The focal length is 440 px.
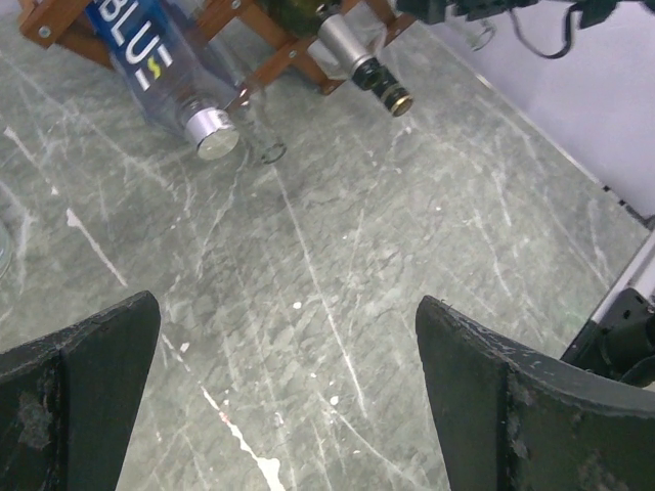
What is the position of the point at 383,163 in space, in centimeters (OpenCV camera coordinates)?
(6.9, -10.2, 55.3)

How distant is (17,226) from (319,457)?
341 millimetres

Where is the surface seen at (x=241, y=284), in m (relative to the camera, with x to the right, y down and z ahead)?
(-0.084, 0.038, 0.424)

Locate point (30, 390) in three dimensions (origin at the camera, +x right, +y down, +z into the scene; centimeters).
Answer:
(-5.2, 2.5, 7.4)

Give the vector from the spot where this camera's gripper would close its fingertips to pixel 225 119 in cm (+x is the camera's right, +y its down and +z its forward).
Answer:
(-6.0, -11.0, 16.9)

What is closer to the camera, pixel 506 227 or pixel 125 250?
pixel 125 250

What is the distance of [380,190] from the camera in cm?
53.0

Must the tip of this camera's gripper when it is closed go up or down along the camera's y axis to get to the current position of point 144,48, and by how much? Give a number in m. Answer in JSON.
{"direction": "up", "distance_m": 0.163}

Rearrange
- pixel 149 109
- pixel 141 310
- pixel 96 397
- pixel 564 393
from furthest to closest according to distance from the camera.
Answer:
pixel 149 109
pixel 141 310
pixel 96 397
pixel 564 393

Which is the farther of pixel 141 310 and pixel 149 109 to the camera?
pixel 149 109

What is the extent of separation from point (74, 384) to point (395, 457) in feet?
1.180

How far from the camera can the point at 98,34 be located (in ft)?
1.104

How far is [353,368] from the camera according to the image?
41.8 cm

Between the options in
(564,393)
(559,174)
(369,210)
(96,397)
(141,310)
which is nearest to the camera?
(564,393)

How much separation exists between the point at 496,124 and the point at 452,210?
19.3cm

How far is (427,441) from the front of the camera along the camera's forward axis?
407mm

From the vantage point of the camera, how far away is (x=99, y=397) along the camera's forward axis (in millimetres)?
101

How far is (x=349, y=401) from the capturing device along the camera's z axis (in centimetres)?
40.3

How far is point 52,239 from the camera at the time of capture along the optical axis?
1.282 feet

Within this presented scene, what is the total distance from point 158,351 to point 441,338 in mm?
313

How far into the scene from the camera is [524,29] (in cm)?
67.2

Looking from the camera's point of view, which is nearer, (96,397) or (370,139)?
(96,397)

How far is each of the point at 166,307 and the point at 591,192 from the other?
59.0 cm

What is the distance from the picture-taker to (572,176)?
64.9 centimetres

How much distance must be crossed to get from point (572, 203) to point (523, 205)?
86mm

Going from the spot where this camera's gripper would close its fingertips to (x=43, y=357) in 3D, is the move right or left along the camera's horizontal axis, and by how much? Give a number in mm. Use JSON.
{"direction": "left", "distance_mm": 41}

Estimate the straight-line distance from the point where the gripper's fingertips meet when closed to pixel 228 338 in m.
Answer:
0.268
